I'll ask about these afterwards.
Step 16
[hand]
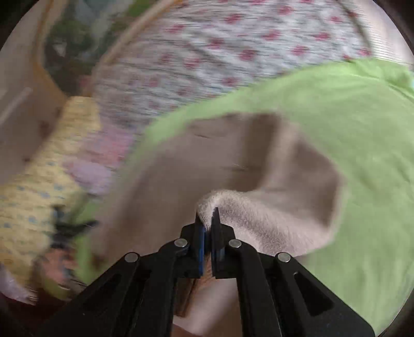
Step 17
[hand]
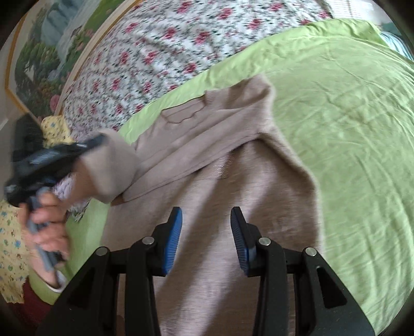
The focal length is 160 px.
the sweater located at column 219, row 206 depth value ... 8 inches
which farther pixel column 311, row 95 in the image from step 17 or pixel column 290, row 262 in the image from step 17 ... pixel column 311, row 95 in the image from step 17
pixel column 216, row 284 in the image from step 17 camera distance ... 5 inches
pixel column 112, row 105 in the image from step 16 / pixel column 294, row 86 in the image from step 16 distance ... 30 inches
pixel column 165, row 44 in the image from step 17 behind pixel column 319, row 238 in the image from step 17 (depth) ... 11 inches
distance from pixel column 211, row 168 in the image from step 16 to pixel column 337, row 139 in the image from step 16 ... 11 inches
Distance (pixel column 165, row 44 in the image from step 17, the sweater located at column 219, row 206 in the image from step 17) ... 19 inches
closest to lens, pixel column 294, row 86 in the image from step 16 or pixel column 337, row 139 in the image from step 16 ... pixel column 337, row 139 in the image from step 16
